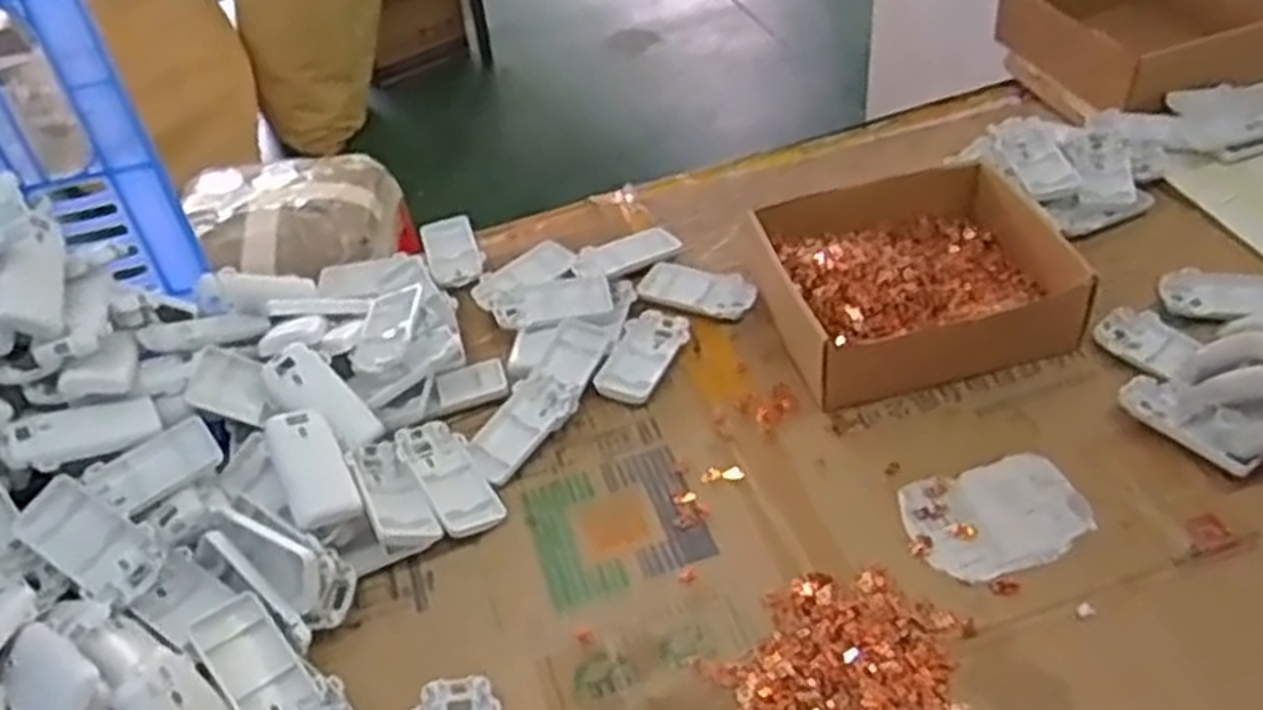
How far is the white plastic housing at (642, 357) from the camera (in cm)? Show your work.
Opposite edges: (670, 313), (612, 399)
Physical span ≈ 8.3 cm
Span in pixels = sqrt((670 - 612)^2 + (399 - 313)^2) = 104 px
Focal length ≈ 1020 px
Depth = focal length * physical span / span in pixels = 1020 * 8.3 / 104 = 81.4 cm
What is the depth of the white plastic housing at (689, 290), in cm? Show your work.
Opposite edges: (639, 281), (755, 301)
Physical span ≈ 10.0 cm
Span in pixels = sqrt((755 - 639)^2 + (301 - 281)^2) = 118 px
Depth = focal length * physical span / span in pixels = 1020 * 10.0 / 118 = 86.4 cm
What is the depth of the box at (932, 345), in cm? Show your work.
Opposite edges: (776, 327), (1079, 253)
Physical span ≈ 25.1 cm
Span in pixels = sqrt((1079 - 776)^2 + (327 - 253)^2) = 312 px
Depth = focal length * physical span / span in pixels = 1020 * 25.1 / 312 = 82.1 cm
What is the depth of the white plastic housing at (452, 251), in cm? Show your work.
Opposite edges: (443, 219), (463, 286)
Physical span ≈ 6.5 cm
Span in pixels = sqrt((463 - 443)^2 + (286 - 219)^2) = 70 px
Depth = focal length * physical span / span in pixels = 1020 * 6.5 / 70 = 94.7 cm
